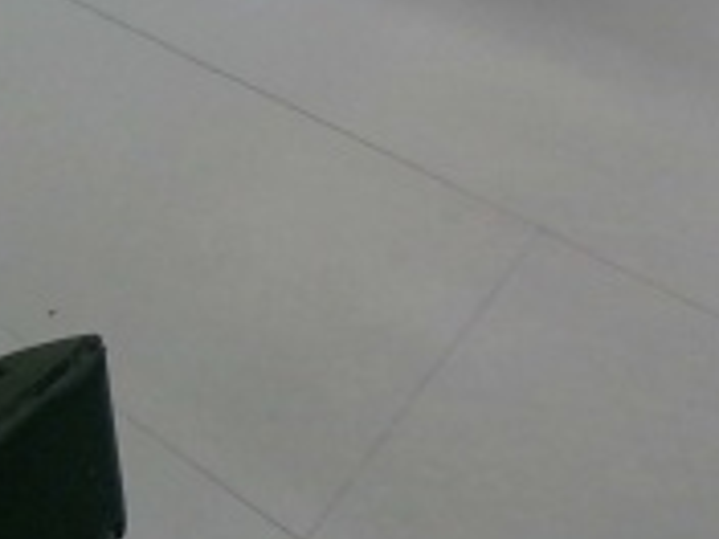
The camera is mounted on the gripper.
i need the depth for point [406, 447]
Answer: Around 19 cm.
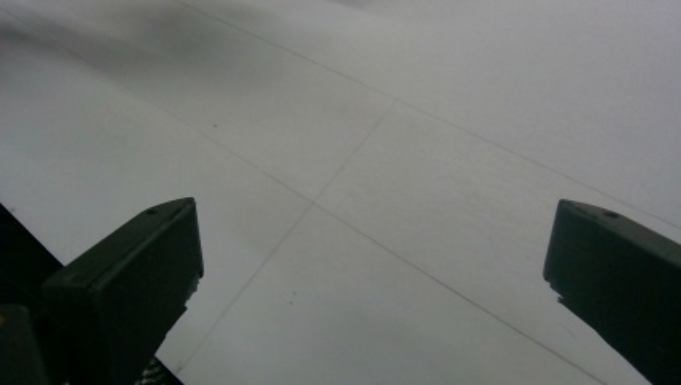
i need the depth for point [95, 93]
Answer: Around 26 cm.
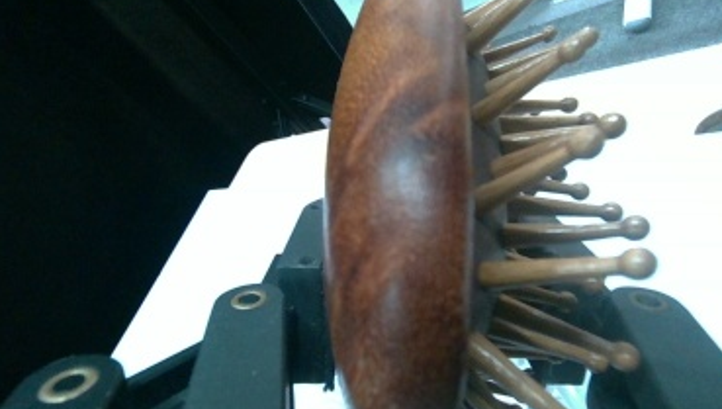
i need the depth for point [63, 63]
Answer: Around 107 cm.
